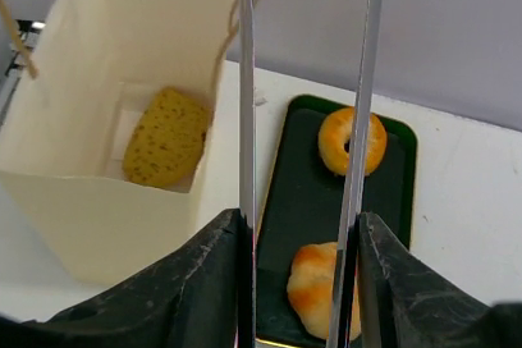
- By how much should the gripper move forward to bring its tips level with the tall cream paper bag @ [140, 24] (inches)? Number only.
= 12.5
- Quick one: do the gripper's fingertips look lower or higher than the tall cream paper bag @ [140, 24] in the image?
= lower
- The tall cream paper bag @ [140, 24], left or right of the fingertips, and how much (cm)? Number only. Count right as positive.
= -16.5
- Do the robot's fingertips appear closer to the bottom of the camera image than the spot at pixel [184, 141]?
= yes
